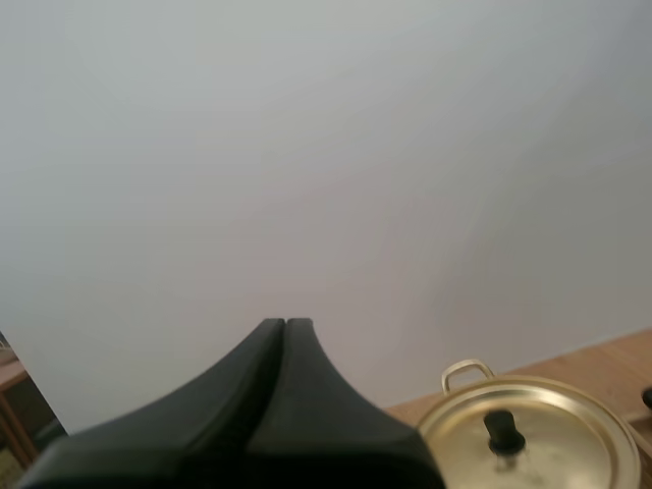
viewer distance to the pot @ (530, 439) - 305 mm
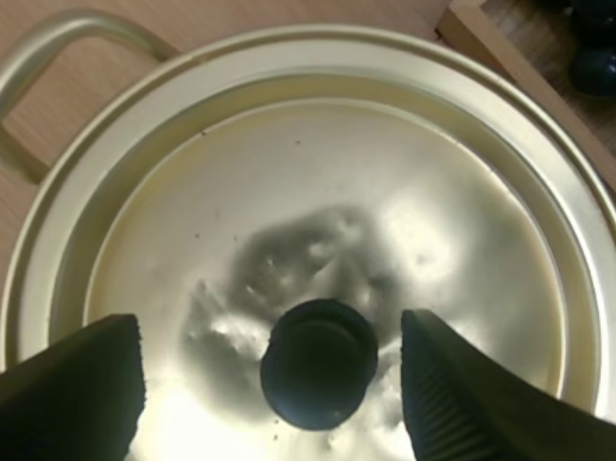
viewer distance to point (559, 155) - 139 mm
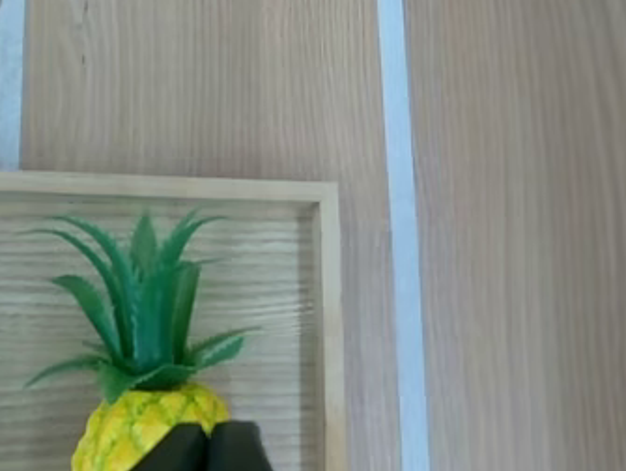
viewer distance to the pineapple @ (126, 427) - 222 mm
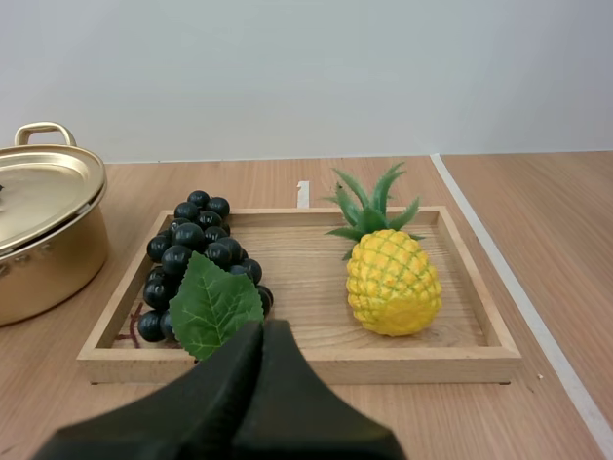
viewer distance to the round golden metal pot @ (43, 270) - 263 mm
